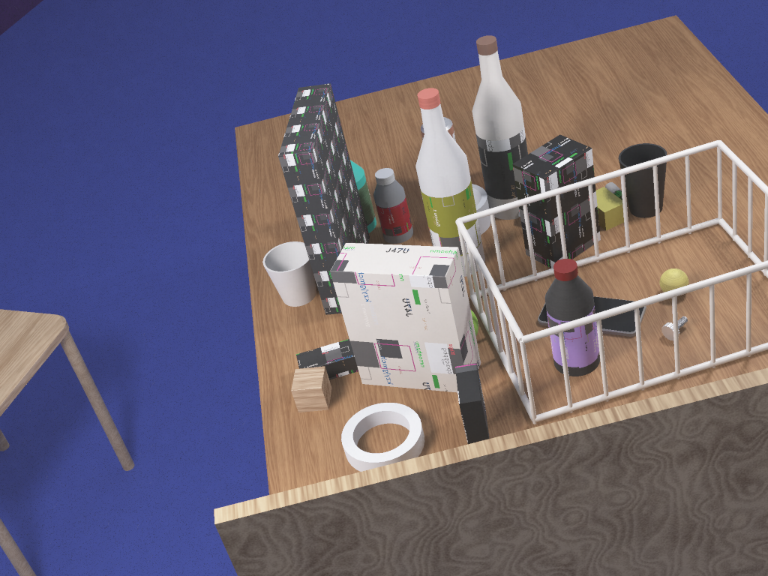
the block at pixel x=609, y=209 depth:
1.70 m
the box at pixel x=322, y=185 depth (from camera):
1.55 m
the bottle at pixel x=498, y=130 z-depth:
1.69 m
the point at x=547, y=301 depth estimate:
1.43 m
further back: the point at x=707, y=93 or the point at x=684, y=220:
The point at x=707, y=93
